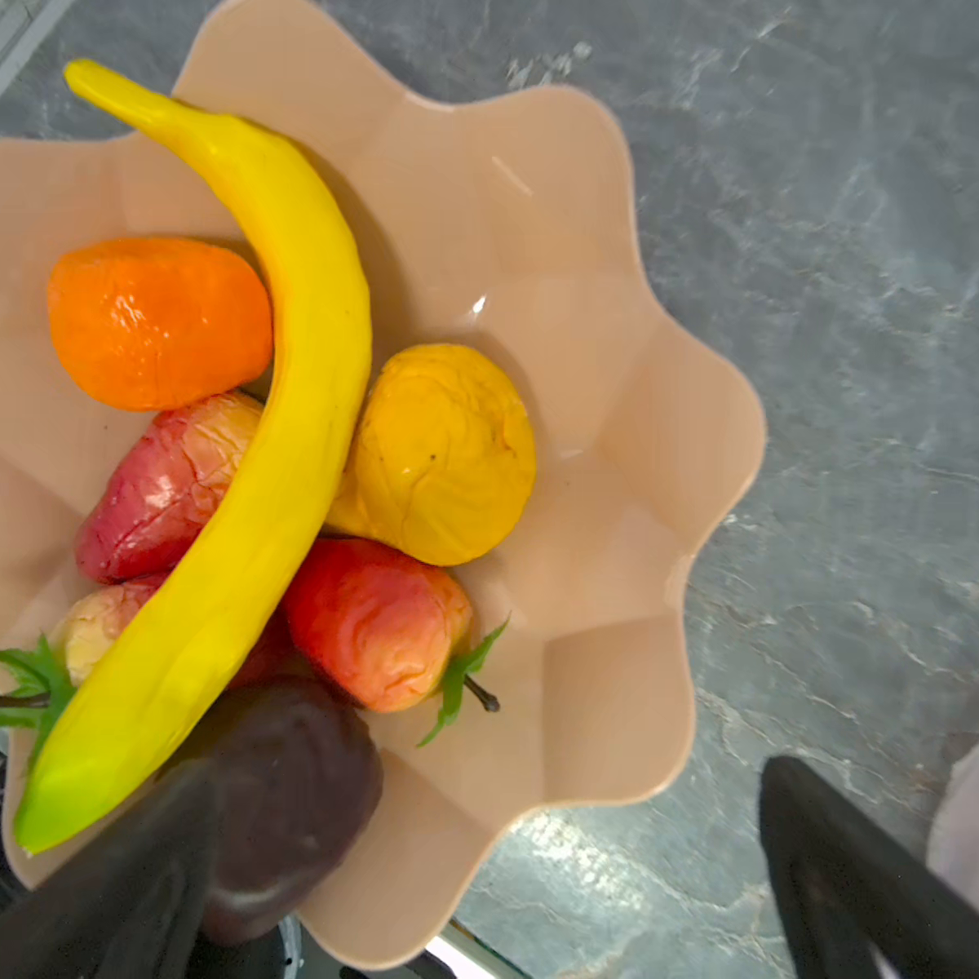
Describe the fruits's position with the gripper's fingertips as the reference point: three values x, y, z in inches, camera axes x forward, y left, z up.
Answer: (2.6, 1.1, 0.4)
Output the position of the banana relative to the camera: x, y, z in inches, axes x forward, y left, z up.
Answer: (6.0, 2.1, 0.8)
